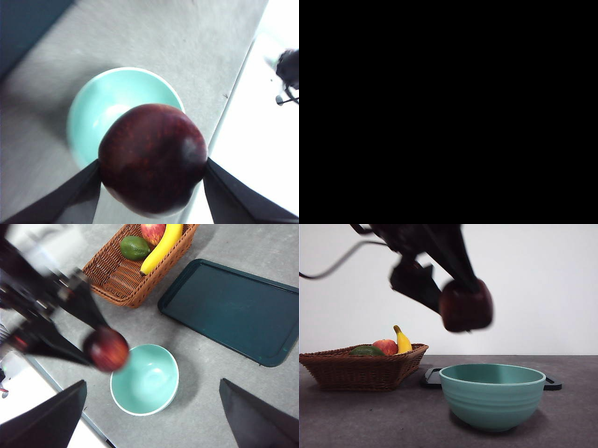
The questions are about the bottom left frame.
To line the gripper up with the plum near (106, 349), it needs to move 5.2 centimeters to the left.
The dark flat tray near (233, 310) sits 33.3 centimeters from the gripper's fingertips.
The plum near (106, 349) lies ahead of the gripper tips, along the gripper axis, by 10.4 centimeters.
